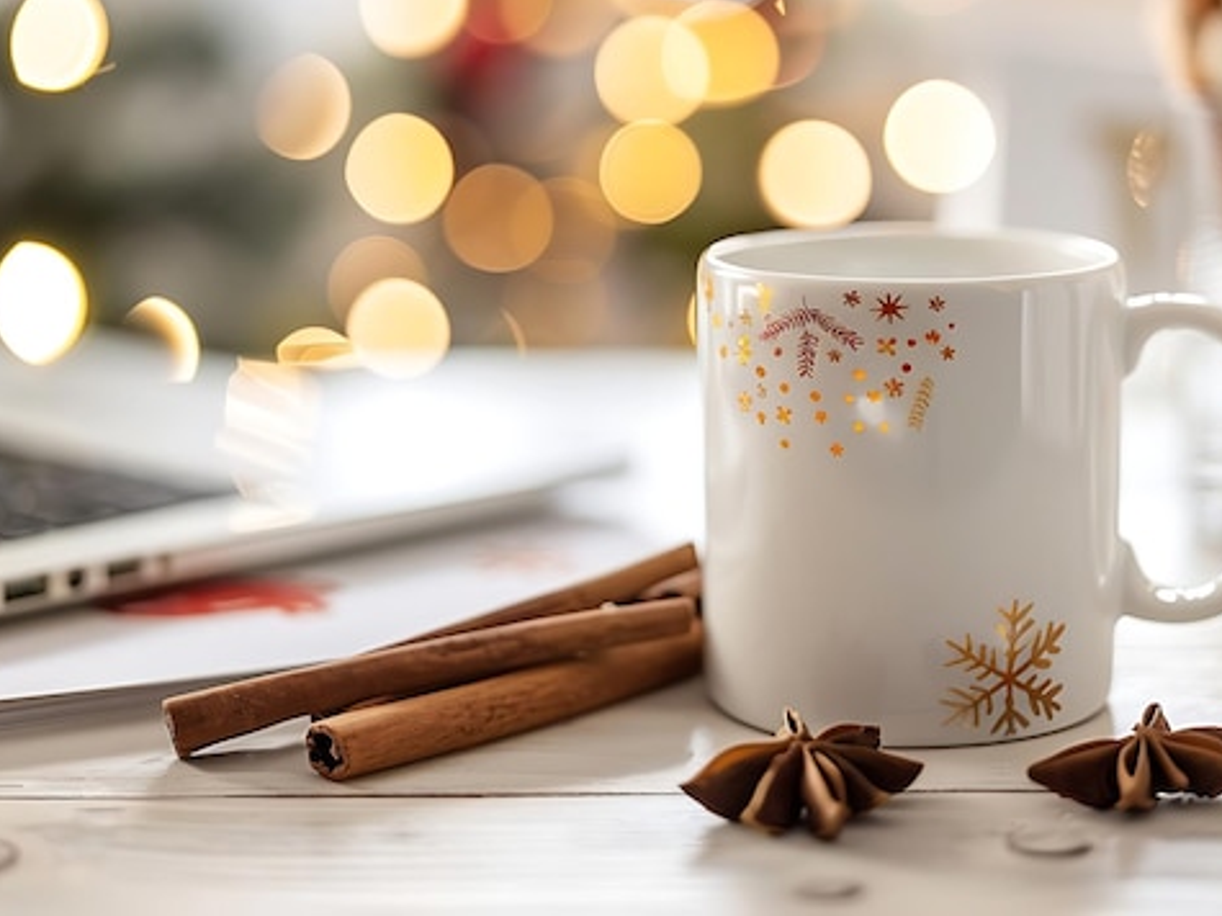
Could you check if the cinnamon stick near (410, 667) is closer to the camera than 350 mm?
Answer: no
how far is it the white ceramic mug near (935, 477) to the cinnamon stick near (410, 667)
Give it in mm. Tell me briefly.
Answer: About 107 mm.
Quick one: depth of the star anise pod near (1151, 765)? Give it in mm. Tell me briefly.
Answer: The camera is 546 mm from the star anise pod near (1151, 765).
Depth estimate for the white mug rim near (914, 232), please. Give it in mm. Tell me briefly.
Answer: 630 mm or so.
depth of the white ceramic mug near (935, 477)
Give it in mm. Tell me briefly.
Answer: 566 mm.
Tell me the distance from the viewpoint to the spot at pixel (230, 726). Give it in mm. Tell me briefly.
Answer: About 570 mm from the camera.
